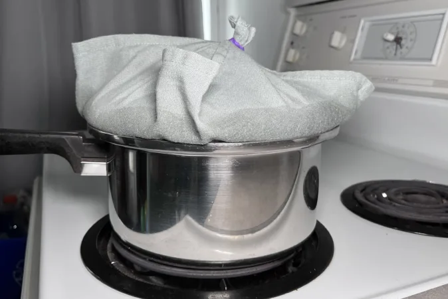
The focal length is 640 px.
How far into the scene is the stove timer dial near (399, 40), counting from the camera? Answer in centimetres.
97.2 cm.
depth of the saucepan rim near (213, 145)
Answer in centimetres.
58.1 cm.
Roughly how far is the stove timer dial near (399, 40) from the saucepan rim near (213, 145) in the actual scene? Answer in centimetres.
50.5 cm.
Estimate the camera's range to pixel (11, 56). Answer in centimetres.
119.0 cm.
